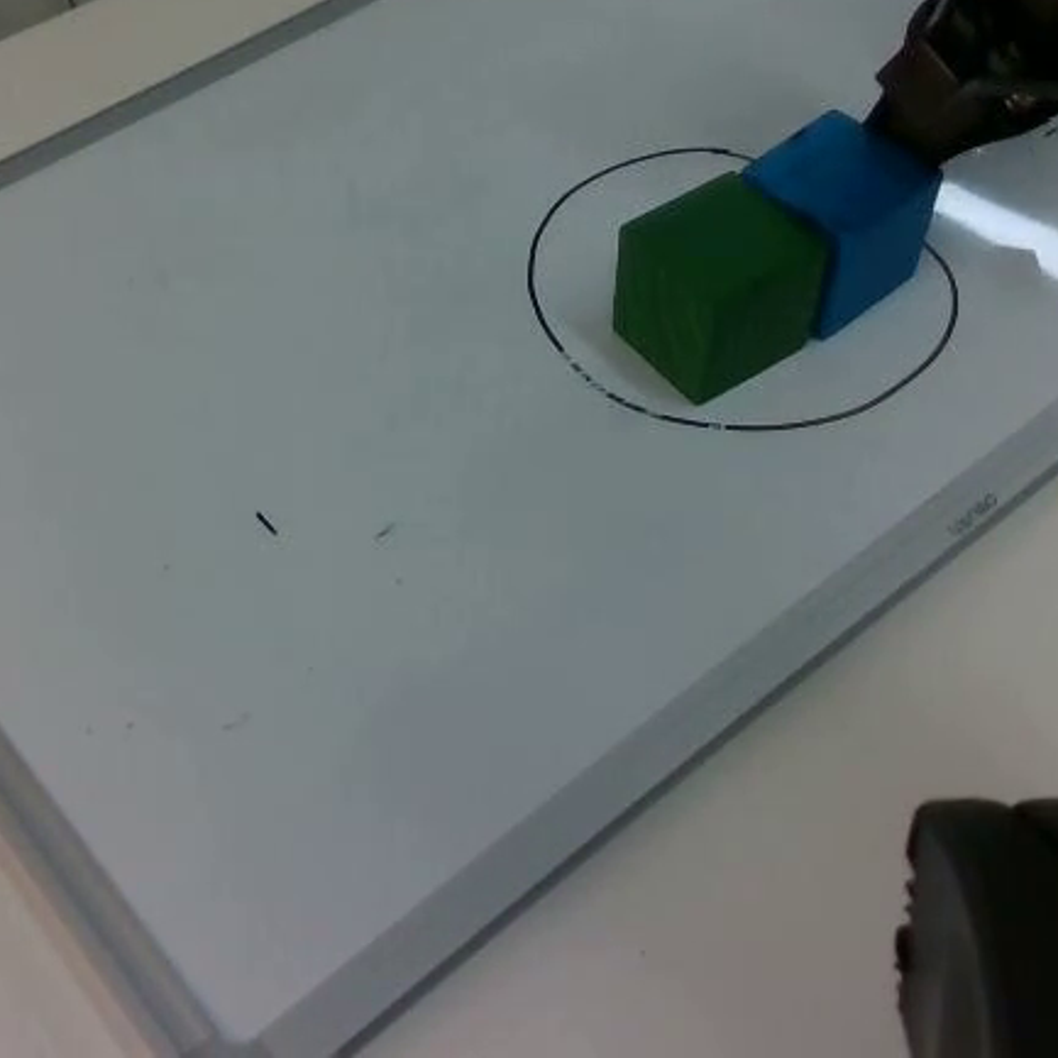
### Someone sharing the camera's viewpoint is told to glance toward the black drawn circle. With 12 o'clock straight ahead, should they glance nearer 3 o'clock or 9 o'clock?
3 o'clock.

### If objects were handed over in order from the top of the image to the bottom, which of the blue cube at 836,177 or the black drawn circle would be handed over last?
The black drawn circle.

